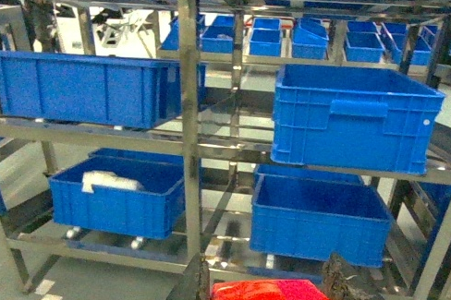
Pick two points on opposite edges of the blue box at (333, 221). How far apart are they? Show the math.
Physical size ≈ 40.7 cm
Edge pixels: (252, 211), (389, 228)
Size in the image = √((389 − 252)² + (228 − 211)²) = 138 px
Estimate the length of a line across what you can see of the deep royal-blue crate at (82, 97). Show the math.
Physical size ≈ 17.2 cm
Edge pixels: (81, 121), (85, 55)
Size in the image = √((85 − 81)² + (121 − 55)²) = 66 px
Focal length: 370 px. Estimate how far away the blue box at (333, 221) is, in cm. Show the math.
Distance = focal length × physical size / size in the image = 370 × 40.7 / 138 = 109.1 cm
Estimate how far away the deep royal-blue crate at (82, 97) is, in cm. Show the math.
Distance = focal length × physical size / size in the image = 370 × 17.2 / 66 = 96.4 cm
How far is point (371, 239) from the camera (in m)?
1.109
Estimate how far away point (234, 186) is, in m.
1.734
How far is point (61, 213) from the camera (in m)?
1.259
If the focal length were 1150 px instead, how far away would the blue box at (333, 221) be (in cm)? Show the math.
Distance = focal length × physical size / size in the image = 1150 × 40.7 / 138 = 339.2 cm
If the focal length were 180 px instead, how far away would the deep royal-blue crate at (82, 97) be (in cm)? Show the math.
Distance = focal length × physical size / size in the image = 180 × 17.2 / 66 = 46.9 cm
